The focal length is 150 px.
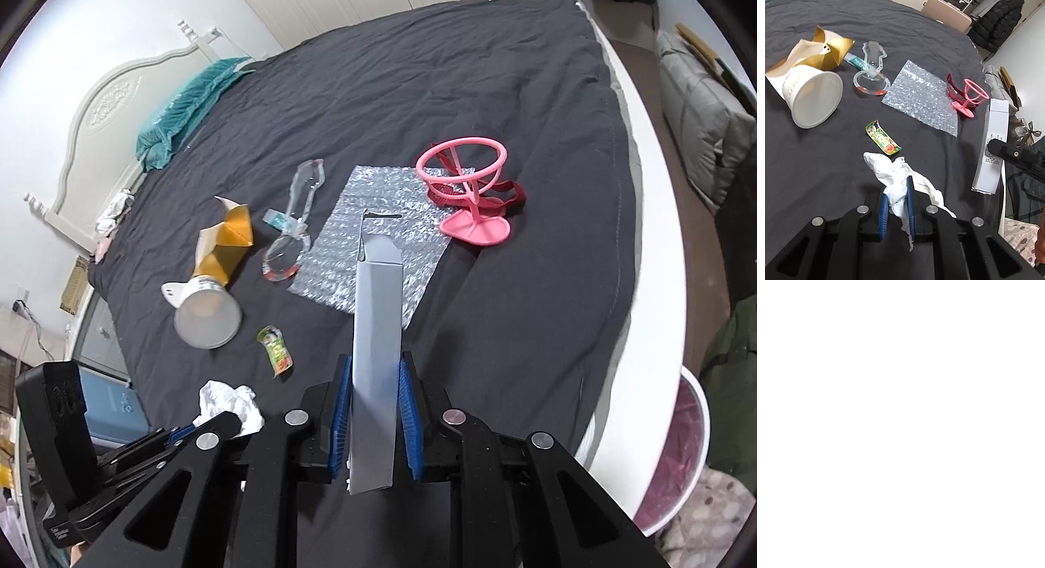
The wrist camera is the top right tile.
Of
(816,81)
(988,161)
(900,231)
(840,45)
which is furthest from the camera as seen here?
(840,45)

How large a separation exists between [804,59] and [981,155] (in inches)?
10.41

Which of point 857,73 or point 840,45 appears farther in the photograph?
point 857,73

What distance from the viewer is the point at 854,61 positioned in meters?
0.228

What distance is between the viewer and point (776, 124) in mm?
128

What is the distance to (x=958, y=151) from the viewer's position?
0.219 m

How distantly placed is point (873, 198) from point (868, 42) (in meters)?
0.325

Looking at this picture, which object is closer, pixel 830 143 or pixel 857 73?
pixel 830 143

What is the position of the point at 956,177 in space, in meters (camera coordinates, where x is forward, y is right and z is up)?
(0.196, 0.073, -0.052)

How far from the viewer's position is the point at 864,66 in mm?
231

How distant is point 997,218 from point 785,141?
0.324m

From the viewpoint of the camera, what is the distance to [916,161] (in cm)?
18.7

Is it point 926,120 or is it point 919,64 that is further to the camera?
point 919,64

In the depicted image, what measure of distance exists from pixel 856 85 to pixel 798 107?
107 mm

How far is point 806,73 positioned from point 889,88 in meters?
0.137

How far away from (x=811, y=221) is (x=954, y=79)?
388 millimetres

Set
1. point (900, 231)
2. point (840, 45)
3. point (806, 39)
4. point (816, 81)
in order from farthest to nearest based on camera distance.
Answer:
1. point (806, 39)
2. point (840, 45)
3. point (900, 231)
4. point (816, 81)

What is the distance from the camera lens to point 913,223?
0.069 meters

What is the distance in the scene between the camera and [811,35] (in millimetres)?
221

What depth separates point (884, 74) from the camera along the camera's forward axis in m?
0.241

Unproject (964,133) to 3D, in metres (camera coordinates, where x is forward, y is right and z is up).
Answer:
(0.245, 0.105, 0.013)

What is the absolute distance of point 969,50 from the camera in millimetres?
596

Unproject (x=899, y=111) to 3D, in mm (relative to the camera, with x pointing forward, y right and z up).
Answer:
(214, -9, 42)
